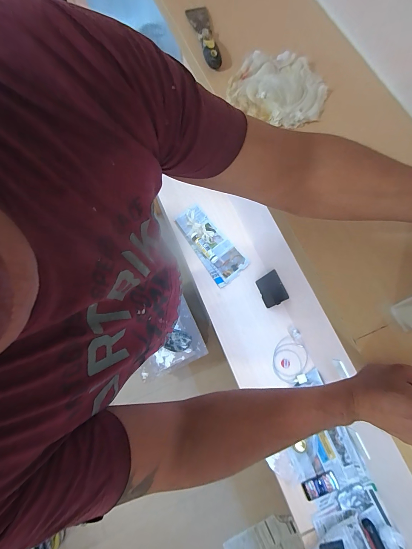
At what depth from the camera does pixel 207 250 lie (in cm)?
147.0

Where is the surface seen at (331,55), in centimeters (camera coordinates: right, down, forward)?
(27.6, -48.1, 56.9)

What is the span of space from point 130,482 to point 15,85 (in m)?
0.334

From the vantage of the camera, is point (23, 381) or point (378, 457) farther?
point (378, 457)

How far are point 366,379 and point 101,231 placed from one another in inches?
15.05

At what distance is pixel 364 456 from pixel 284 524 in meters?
0.975

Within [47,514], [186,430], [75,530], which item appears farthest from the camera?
[75,530]

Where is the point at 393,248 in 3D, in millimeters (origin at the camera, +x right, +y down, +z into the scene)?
(307, -42, 425)

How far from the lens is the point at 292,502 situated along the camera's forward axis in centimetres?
115.1

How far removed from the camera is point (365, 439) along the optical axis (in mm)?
1132

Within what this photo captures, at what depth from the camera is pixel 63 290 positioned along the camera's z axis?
193mm

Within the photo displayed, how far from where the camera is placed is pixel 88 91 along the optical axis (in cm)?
17.0

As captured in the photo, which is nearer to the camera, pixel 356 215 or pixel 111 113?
pixel 111 113

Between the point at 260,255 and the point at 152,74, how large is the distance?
4.163 ft

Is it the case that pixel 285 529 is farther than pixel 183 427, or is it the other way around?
pixel 285 529

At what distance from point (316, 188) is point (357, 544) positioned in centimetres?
154.6

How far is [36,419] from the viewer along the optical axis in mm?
188

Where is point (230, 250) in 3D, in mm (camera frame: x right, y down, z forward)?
(142, -142, 1499)

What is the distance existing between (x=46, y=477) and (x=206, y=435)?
0.597 ft

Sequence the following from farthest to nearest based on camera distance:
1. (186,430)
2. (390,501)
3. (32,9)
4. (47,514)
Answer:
(390,501) → (186,430) → (47,514) → (32,9)

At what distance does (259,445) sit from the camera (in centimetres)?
33.1

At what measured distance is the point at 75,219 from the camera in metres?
0.194

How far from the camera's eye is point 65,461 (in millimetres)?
213
